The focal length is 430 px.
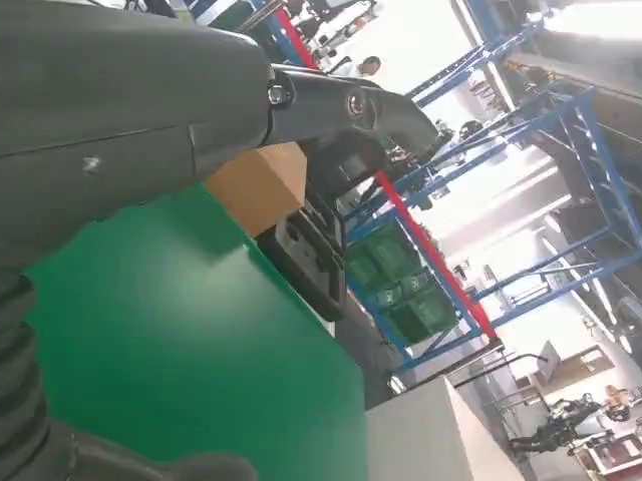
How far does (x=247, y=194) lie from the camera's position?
72.4 centimetres

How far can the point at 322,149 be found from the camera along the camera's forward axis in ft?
5.465

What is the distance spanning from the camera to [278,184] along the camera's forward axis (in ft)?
2.342

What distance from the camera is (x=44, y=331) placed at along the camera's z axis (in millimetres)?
340

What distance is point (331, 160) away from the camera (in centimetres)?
167.7

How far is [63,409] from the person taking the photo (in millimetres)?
317

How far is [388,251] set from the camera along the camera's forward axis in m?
2.589

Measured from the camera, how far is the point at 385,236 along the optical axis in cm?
257.7

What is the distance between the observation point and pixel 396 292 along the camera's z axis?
2671 millimetres
